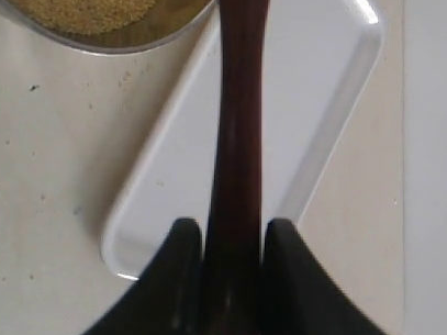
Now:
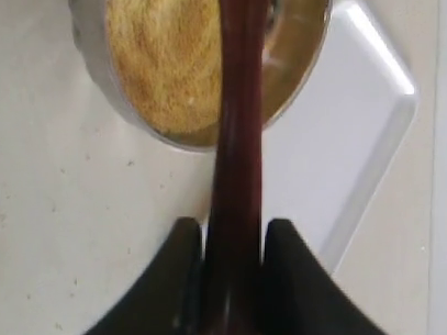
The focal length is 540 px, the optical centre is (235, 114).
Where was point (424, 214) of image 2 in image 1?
[397, 161]
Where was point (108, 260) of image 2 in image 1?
[16, 206]
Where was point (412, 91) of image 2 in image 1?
[376, 20]
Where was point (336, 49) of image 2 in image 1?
out of view
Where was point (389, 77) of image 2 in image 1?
[350, 3]
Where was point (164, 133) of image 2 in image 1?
[49, 28]
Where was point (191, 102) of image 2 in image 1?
out of view
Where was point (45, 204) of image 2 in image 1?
out of view
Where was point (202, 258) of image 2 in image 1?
on the gripper
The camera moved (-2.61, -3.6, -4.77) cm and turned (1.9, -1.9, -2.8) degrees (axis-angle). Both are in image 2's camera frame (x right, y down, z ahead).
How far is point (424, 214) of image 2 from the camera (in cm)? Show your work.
Same point in image 1: (397, 161)
Lens distortion: small
Corrected for the turn = (397, 161) rotated by (-1.9, 1.9, 2.8) degrees = (414, 188)
Disparity in y = 188 - 214 = -26 px
Pixels from centre = 188 - 114 = 74 px
Depth = (focal length · move down - pixels from centre · move ahead) / disparity = (540 · (-3.6) - 74 · (-4.77)) / (-26) = (-1944 - (-352.98)) / (-26) = -1591.02 / (-26) = 61.2 cm
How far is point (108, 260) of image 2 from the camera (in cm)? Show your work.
Same point in image 1: (16, 206)
Lens distortion: small
Corrected for the turn = (16, 206) rotated by (-1.9, 1.9, 2.8) degrees = (31, 213)
Disparity in x = 31 - 108 = -77 px
Pixels from centre = 31 - 235 = -204 px
Depth = (focal length · move right - pixels from centre · move ahead) / disparity = (540 · (-2.61) - (-204) · (-4.77)) / (-77) = (-1409.4 - 973.08) / (-77) = -2382.48 / (-77) = 30.9 cm
